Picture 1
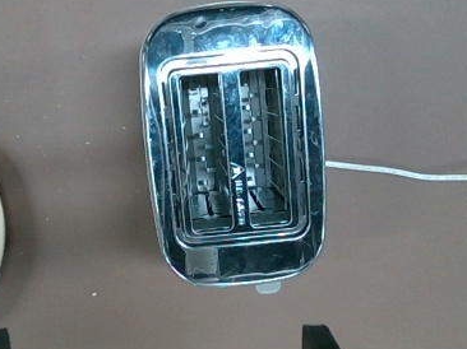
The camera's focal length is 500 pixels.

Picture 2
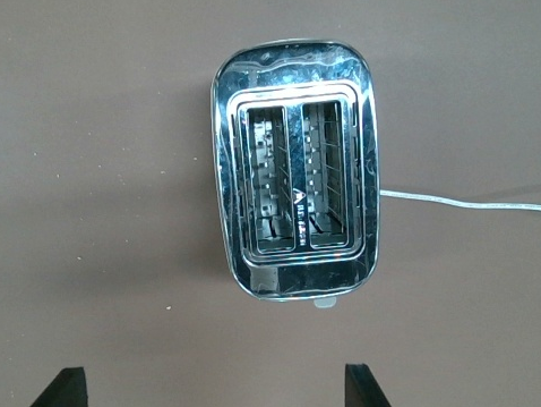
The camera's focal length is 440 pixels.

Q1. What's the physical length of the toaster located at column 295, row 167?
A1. roughly 24.2 centimeters

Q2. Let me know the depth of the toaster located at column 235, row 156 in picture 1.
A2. roughly 42.5 centimeters

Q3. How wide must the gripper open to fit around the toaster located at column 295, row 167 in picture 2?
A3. roughly 15.1 centimeters

